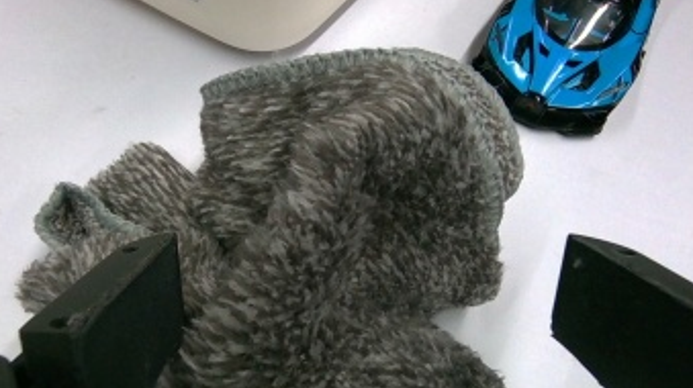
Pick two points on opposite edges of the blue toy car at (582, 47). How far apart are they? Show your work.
Real span ≈ 6.5 cm
Endpoints: (496, 18), (638, 66)
Span in the image = √((638 − 496)² + (66 − 18)²) = 150 px
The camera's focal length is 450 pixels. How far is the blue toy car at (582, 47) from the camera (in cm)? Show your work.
Distance = focal length × real span / span in the image = 450 × 6.5 / 150 = 19.5 cm
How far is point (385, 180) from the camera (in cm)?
9.3
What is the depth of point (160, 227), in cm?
13.8
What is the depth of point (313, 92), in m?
0.113
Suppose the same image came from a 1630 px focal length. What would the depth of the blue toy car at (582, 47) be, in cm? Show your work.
Distance = focal length × real span / span in the image = 1630 × 6.5 / 150 = 70.6 cm
